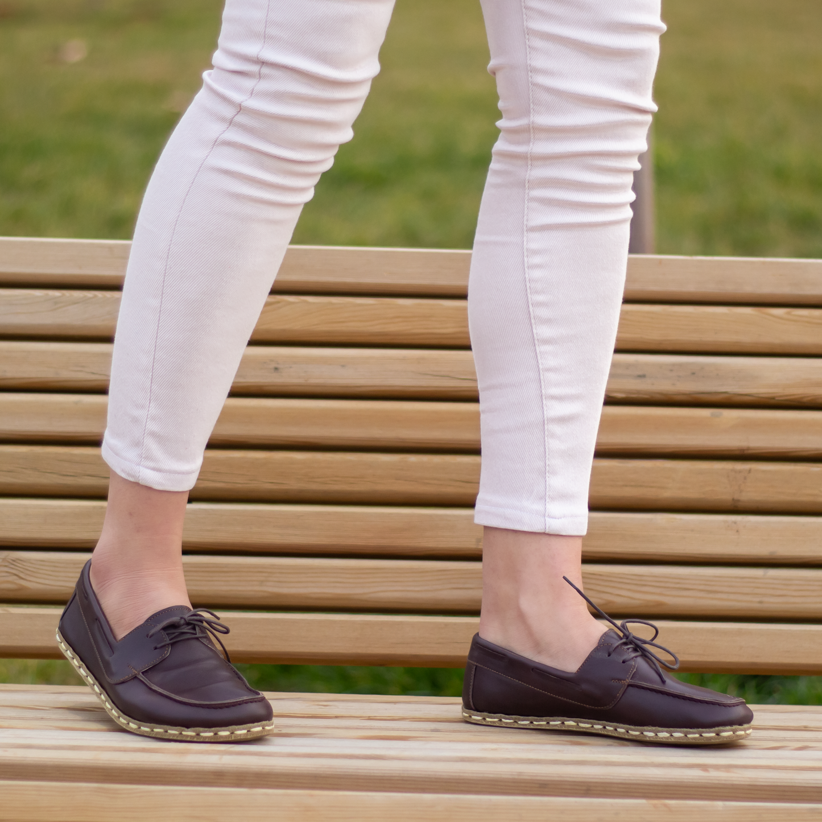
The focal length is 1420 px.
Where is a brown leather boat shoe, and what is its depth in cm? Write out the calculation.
Pixel: (601, 694)
Edge pixels: (465, 679), (751, 713)
Span in the image = √((751 − 465)² + (713 − 679)²) = 288 px
Physical span ≈ 25.0 cm
Depth = focal length × physical span / span in the image = 1420 × 25.0 / 288 = 123.3 cm
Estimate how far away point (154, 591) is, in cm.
124.1
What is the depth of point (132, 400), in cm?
120.0
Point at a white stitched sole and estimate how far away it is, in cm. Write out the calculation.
Pixel: (612, 729)
Edge pixels: (465, 717), (746, 736)
Span in the image = √((746 − 465)² + (736 − 717)²) = 282 px
Physical span ≈ 24.2 cm
Depth = focal length × physical span / span in the image = 1420 × 24.2 / 282 = 121.9 cm
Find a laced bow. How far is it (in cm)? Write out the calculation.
Pixel: (635, 639)
Edge pixels: (562, 578), (675, 670)
Span in the image = √((675 − 562)² + (670 − 578)²) = 146 px
Physical span ≈ 12.9 cm
Depth = focal length × physical span / span in the image = 1420 × 12.9 / 146 = 125.5 cm
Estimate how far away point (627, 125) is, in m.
1.221
